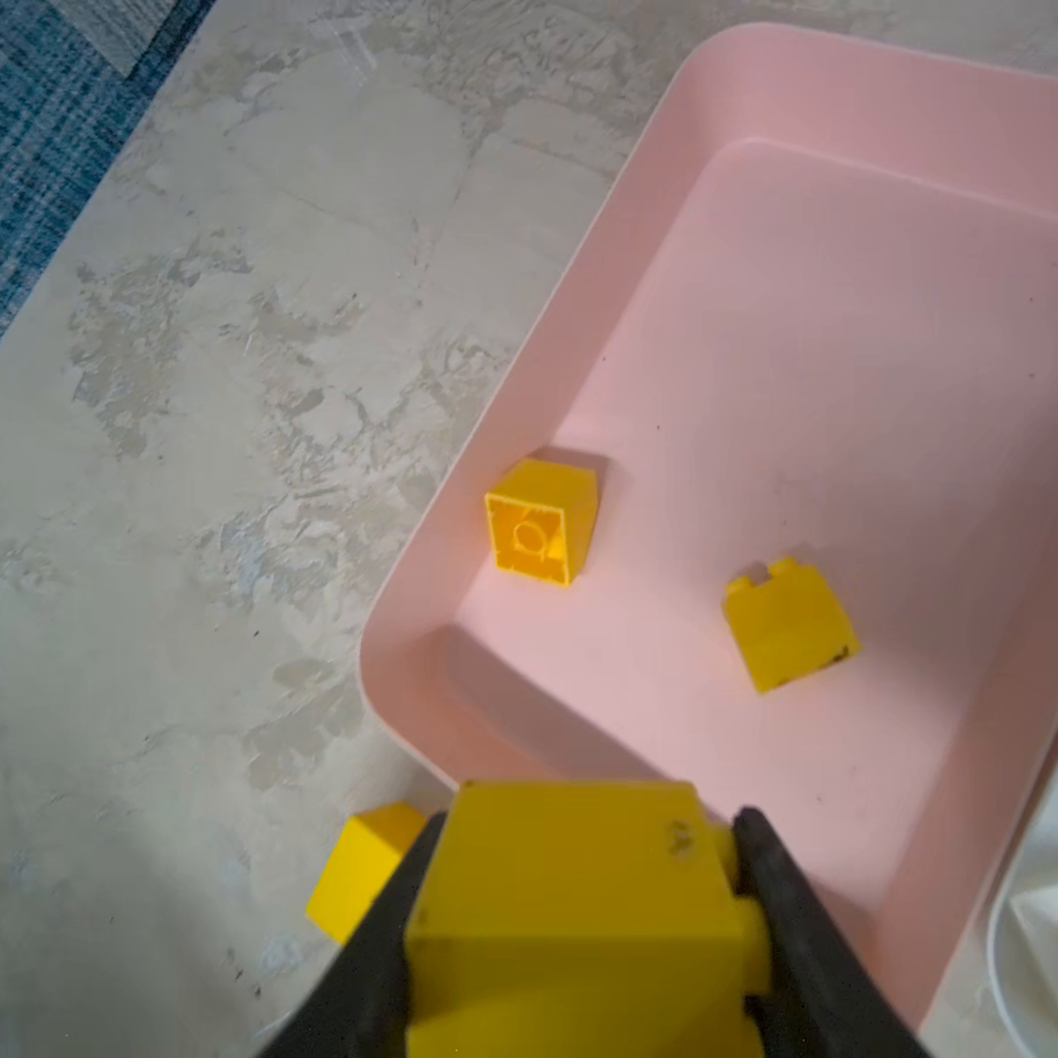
1. Panning a tight window horizontally from the chunky yellow lego located at (791,626) toward the yellow block located at (544,501): is that a pan to the right or left?
Left.
2. Would the yellow block located at (544,501) have to move rightward in the image to sit directly above or below the chunky yellow lego located at (791,626)?
Yes.
